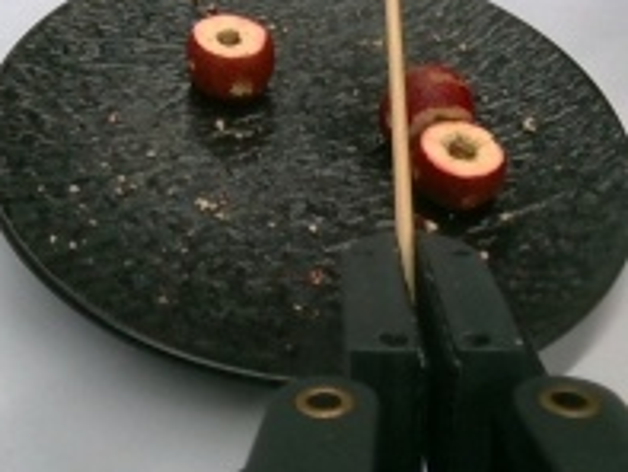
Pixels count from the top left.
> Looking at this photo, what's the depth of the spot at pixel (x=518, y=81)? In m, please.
Roughly 0.260 m
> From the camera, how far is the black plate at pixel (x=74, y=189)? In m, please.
Roughly 0.200 m
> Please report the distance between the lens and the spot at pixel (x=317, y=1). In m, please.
Roughly 0.284 m
